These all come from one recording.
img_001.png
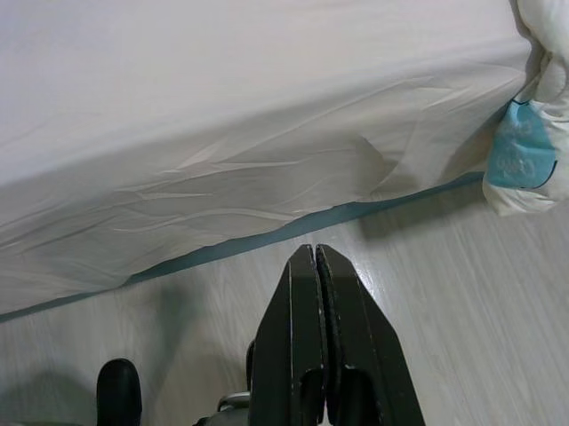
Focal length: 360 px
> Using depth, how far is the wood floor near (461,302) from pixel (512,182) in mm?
374
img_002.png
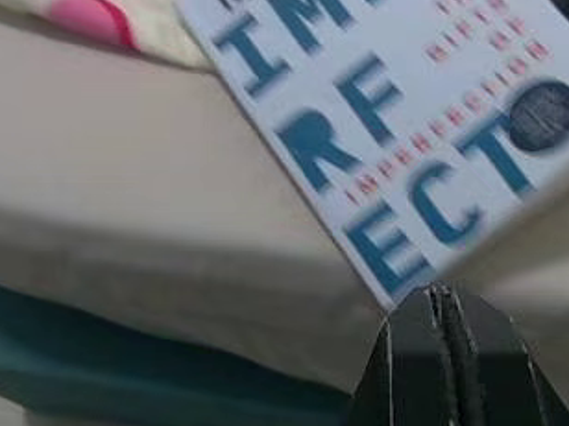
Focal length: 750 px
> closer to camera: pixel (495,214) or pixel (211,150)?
pixel (495,214)
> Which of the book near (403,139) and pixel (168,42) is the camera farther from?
pixel (168,42)
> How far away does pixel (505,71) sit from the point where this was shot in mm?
325
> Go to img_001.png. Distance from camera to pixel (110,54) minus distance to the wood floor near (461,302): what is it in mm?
-375
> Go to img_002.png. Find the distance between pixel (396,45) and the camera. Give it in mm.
351
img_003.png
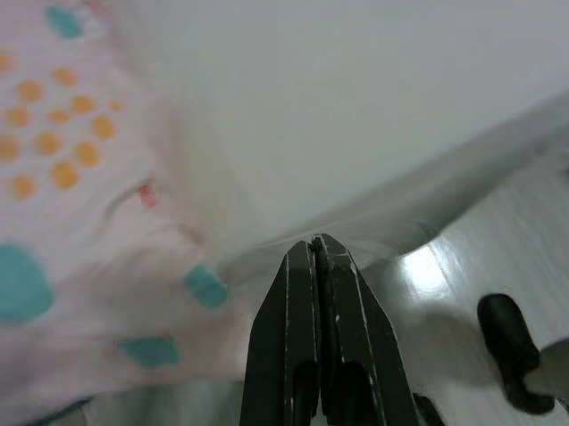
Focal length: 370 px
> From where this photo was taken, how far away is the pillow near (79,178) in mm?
234
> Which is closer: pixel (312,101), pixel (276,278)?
pixel (276,278)
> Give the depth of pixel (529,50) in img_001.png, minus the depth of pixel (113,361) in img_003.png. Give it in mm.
48
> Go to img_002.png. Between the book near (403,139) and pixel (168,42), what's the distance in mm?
142
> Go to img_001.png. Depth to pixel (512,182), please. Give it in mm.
360
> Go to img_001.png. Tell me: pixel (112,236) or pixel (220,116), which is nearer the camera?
pixel (220,116)
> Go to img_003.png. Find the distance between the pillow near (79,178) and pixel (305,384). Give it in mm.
222
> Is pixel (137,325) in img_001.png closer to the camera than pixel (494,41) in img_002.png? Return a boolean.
False
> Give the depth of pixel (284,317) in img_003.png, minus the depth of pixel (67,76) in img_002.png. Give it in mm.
-333
